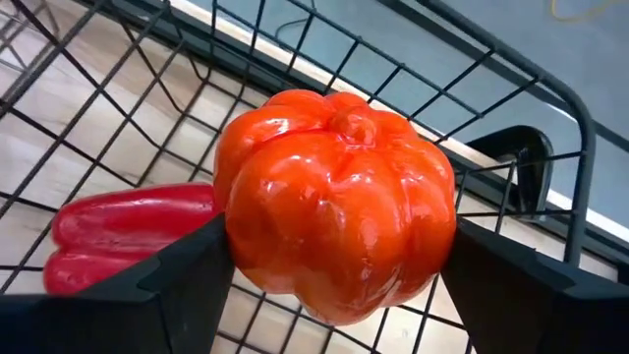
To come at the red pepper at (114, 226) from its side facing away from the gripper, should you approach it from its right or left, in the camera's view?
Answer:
Left
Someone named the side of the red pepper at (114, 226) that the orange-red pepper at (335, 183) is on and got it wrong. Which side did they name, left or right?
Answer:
Left
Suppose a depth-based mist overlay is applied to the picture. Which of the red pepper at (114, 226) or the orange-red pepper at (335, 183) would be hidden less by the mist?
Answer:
The orange-red pepper
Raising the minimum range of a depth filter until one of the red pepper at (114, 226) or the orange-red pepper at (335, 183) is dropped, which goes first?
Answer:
The orange-red pepper
